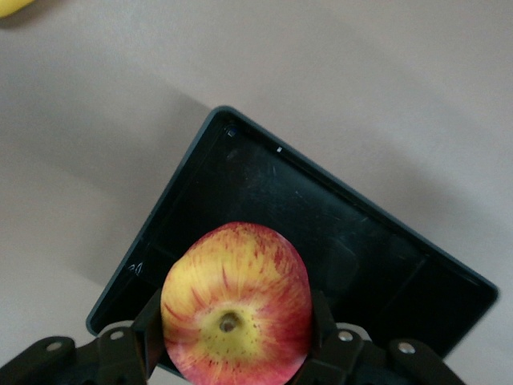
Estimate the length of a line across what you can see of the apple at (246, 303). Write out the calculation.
True size ≈ 6.4 cm
Endpoints: (160, 303), (311, 303)
Size in the image = 311 - 160 = 151 px
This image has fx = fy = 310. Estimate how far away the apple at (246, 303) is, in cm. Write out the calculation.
Distance = focal length · true size / size in the image = 310 · 6.4 / 151 = 13.1 cm
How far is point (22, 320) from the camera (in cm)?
38.3
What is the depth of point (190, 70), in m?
0.325
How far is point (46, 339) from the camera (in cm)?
10.4
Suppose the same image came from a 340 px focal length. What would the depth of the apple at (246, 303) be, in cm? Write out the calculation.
Distance = focal length · true size / size in the image = 340 · 6.4 / 151 = 14.4 cm
